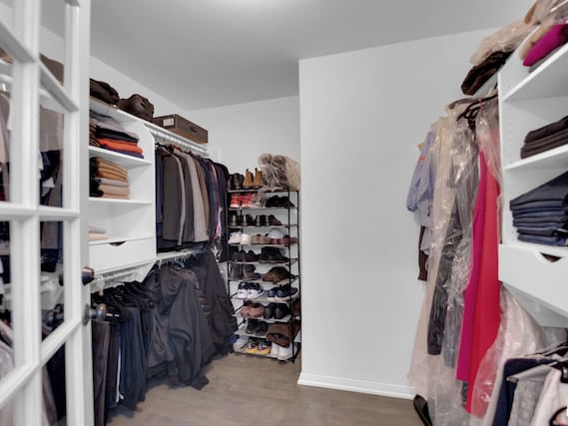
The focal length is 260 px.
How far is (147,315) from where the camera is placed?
1.86 metres

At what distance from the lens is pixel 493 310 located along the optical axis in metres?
0.97

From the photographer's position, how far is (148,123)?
196cm

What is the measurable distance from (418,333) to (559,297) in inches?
34.2

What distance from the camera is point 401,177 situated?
1716 mm

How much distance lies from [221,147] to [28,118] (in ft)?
7.48

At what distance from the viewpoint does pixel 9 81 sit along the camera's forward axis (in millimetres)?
528

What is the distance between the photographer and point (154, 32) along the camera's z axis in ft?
5.39

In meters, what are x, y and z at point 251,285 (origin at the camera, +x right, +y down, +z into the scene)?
(-0.30, 0.68, 2.41)

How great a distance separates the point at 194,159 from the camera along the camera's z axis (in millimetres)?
2229

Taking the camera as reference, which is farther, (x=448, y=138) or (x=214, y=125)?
(x=214, y=125)

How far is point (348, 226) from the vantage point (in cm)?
182

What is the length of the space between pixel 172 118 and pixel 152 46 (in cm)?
54

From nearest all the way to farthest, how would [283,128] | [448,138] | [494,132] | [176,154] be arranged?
[494,132]
[448,138]
[176,154]
[283,128]

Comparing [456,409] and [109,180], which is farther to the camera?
[109,180]

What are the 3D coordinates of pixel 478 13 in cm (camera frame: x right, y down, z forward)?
(112, -115, 143)

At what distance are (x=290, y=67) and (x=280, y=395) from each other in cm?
239

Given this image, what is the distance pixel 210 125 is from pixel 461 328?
2721mm

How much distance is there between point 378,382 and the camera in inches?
68.7

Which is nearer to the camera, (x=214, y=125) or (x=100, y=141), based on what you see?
(x=100, y=141)

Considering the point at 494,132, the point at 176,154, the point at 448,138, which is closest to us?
the point at 494,132

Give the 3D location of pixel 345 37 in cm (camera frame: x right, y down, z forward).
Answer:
(41, -114, 166)

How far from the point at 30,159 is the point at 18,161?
2cm
